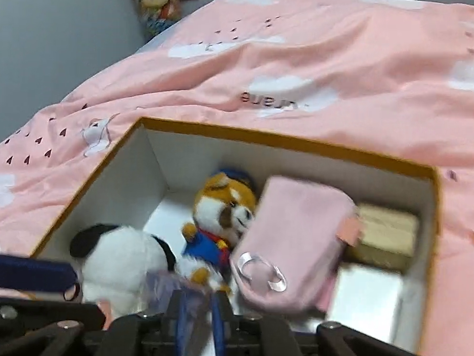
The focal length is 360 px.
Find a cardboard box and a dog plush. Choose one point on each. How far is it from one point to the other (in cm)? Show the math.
Cardboard box: at (147, 181), depth ≈ 40.5 cm
Dog plush: at (118, 257), depth ≈ 30.7 cm
Gap across the image ≈ 7.5 cm
Depth gap = 40.5 - 30.7 = 9.8 cm
Distance = √(gap across the image² + depth gap²) = √(7.5² + 9.8²) = 12.3 cm
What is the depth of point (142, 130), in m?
0.375
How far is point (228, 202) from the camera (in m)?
0.335
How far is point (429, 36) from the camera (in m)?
0.438
